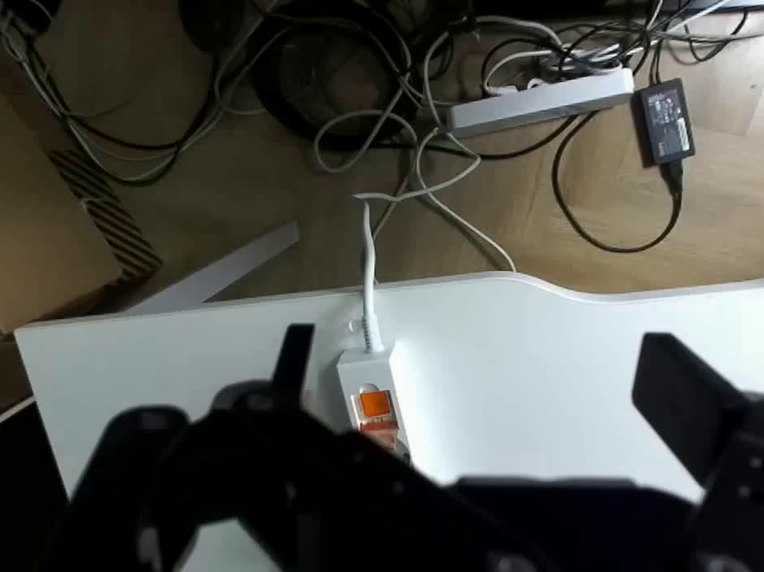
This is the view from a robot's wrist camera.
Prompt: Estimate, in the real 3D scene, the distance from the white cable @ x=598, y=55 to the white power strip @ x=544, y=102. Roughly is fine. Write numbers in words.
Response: five inches

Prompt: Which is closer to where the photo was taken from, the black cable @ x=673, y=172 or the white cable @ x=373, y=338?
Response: the white cable

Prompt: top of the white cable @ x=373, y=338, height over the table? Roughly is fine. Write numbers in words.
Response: one inch

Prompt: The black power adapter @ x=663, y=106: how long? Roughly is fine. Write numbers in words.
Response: five inches

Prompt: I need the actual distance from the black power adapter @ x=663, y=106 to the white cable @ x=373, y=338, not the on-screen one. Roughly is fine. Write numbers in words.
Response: thirty-three inches

